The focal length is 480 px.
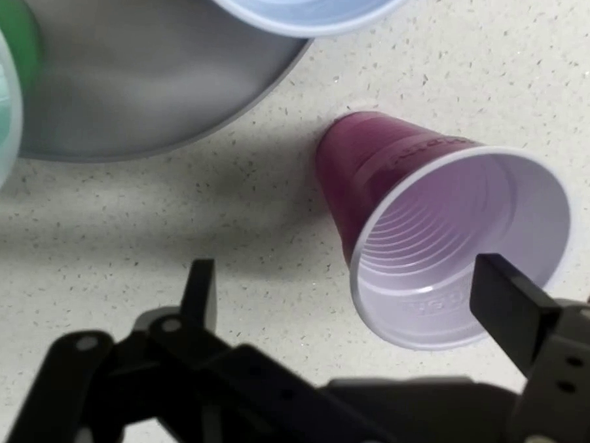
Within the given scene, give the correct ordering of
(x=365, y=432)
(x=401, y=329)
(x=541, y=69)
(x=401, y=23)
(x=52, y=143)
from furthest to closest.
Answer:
1. (x=541, y=69)
2. (x=401, y=23)
3. (x=52, y=143)
4. (x=401, y=329)
5. (x=365, y=432)

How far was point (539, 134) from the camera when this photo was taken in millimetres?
317

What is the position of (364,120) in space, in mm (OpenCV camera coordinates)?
(37, -54, 260)

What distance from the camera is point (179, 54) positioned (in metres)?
0.239

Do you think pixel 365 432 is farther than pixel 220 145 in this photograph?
No

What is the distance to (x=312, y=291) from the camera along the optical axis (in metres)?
0.336

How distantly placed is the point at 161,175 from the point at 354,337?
190mm

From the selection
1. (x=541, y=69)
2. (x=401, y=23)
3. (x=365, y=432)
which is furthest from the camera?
(x=541, y=69)

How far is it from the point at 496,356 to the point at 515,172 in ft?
0.839

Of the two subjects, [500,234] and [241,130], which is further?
[241,130]

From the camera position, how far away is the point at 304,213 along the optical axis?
1.001ft

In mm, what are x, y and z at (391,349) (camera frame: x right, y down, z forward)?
(74, 99, 378)

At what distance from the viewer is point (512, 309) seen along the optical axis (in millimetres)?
142

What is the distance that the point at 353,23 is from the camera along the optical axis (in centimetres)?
14.0

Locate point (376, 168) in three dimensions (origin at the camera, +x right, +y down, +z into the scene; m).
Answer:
(0.033, -0.022, 0.199)

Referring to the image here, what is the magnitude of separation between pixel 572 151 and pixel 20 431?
348 mm

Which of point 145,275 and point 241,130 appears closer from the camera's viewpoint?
point 241,130

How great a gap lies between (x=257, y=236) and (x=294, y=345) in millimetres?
99

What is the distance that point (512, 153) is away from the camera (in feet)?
0.581

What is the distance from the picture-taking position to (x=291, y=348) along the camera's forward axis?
1.168 ft

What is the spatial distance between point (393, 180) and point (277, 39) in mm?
110

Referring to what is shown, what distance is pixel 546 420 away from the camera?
78 mm

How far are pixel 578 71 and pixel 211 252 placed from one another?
248mm
